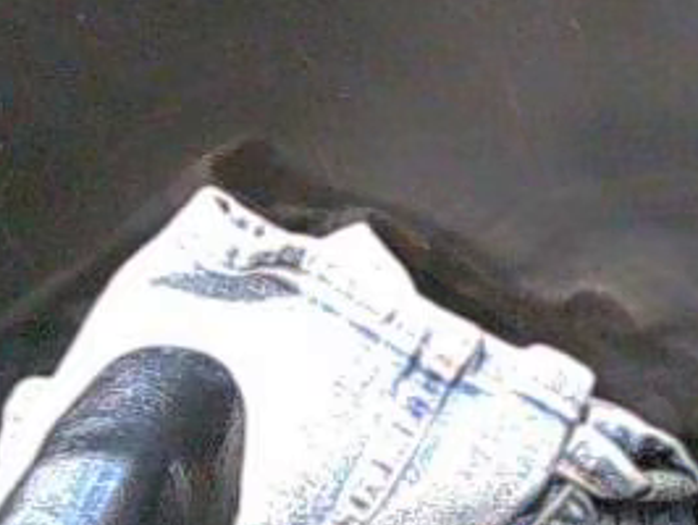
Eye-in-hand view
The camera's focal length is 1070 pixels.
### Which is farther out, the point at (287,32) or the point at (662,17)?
point at (287,32)

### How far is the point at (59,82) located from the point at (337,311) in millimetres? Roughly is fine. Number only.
99

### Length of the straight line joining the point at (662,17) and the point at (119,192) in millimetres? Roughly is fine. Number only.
174

